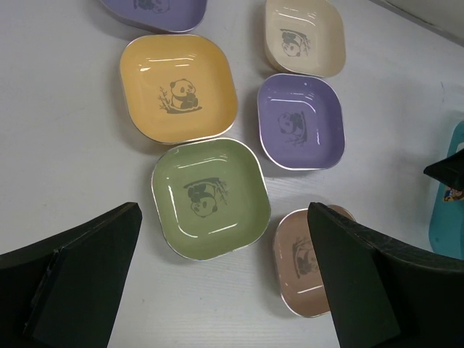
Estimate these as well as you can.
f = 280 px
On the horizontal axis of the image, the plates at pixel (210, 199) is positioned relative to the gripper on the left.
From the camera's view, the green plate at pixel (210, 174) is located, with respect to the hand, on the left.
